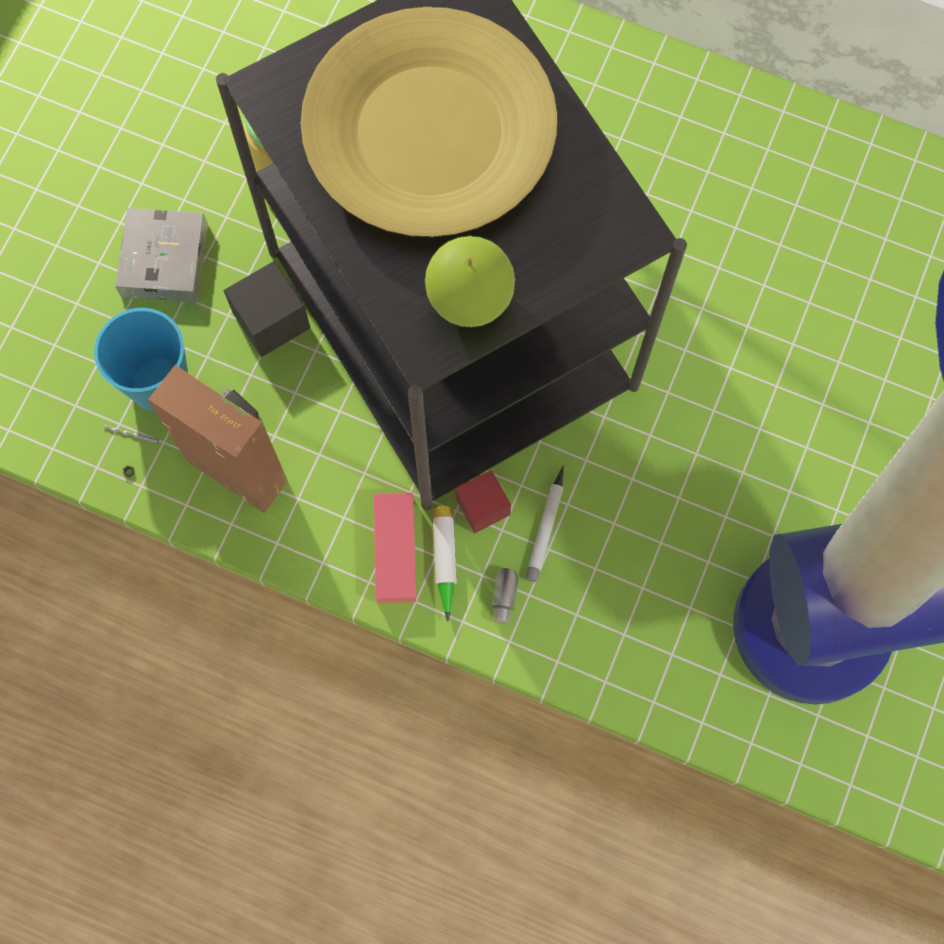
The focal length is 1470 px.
In camera coordinates, the block @ 482,501 has a depth of 4 feet.
Between the spot at 429,80 and the plug @ 504,595, the lens is nearest to the spot at 429,80.
The camera is separated from the box @ 161,255 by 5 feet.
The distance from the camera to the spot at 391,573 is 4 feet.
The spot at 576,435 appears at a camera distance of 5 feet.
The spot at 258,145 sits 4 feet from the camera.
